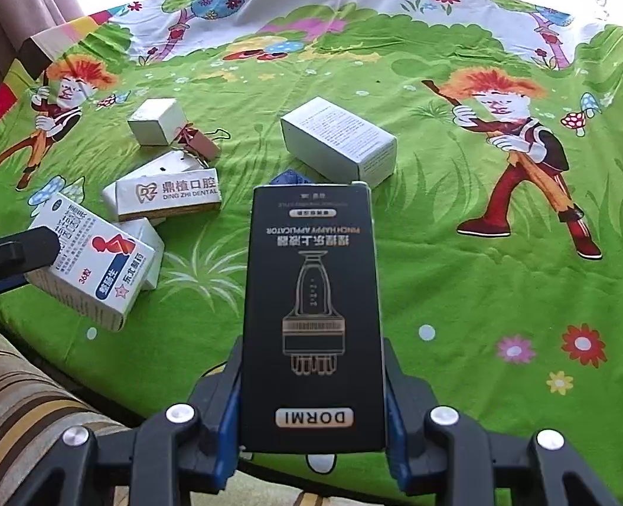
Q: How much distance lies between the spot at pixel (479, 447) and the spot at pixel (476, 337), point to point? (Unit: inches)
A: ~5.7 inches
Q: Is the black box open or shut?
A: Shut
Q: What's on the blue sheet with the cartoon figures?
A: The sheet is mostly green, not blue; boxes are on it.
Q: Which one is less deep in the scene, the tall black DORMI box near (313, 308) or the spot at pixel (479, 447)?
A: The spot at pixel (479, 447)
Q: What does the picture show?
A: A gripper holds a black box above a colorful cartoon-print cloth with several mostly white boxes lying on it.
